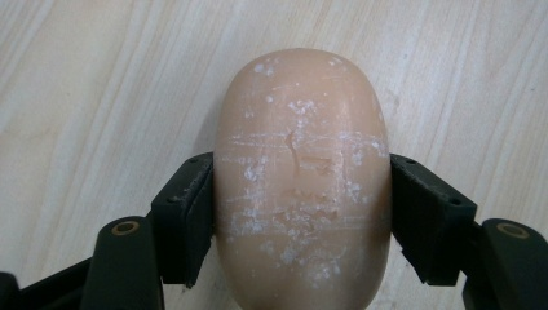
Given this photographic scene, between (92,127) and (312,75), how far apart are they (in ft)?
0.32

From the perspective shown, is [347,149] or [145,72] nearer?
[347,149]

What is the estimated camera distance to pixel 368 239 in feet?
0.25

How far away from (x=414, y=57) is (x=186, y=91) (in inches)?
4.03

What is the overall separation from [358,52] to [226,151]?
0.269 feet

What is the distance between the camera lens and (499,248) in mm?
58

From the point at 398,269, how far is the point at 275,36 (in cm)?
11.4

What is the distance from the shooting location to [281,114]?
77 mm

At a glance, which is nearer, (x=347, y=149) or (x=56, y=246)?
(x=347, y=149)

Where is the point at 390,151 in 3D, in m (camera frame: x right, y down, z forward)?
(0.051, -0.002, 0.122)

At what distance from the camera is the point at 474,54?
12.7cm

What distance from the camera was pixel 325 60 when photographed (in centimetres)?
8.5

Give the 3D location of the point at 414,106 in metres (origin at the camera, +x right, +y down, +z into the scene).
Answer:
(0.062, -0.022, 0.124)

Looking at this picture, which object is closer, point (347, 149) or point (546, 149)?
point (347, 149)

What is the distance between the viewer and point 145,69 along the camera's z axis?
0.12 meters

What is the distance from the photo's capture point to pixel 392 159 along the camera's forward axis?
9.0 centimetres

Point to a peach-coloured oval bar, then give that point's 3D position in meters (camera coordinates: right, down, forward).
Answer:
[300, 176], at (0.007, 0.005, 0.073)

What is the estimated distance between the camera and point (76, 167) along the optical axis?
0.388 ft
